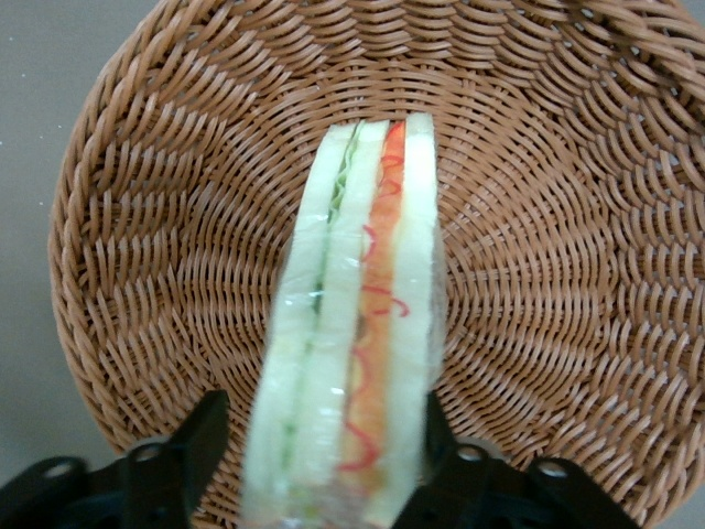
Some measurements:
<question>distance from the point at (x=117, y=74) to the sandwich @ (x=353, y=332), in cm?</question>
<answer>about 13.4cm</answer>
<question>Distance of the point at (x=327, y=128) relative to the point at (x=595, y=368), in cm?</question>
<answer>about 17.8cm</answer>
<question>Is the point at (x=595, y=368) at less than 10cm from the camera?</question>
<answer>no</answer>
